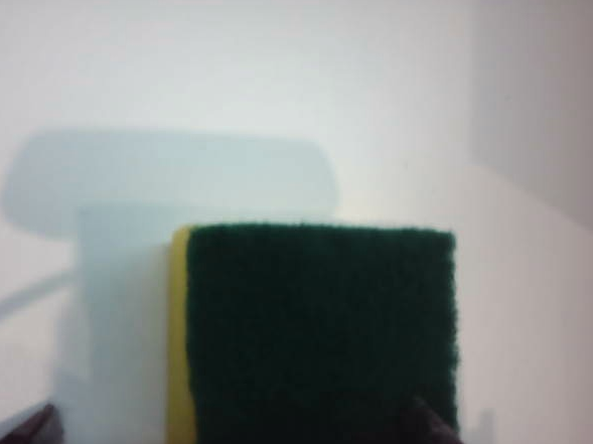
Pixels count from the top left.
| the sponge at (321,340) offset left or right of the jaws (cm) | 2 to the right |
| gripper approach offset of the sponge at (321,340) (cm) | 1 |
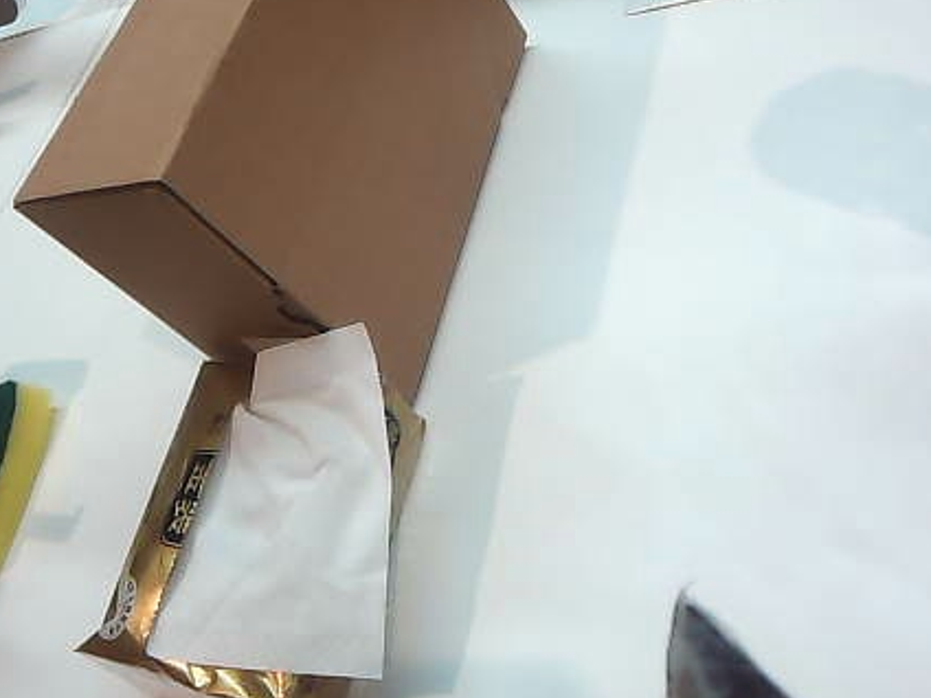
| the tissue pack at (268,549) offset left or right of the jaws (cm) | 4 to the left |
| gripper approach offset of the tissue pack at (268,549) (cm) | 19 |
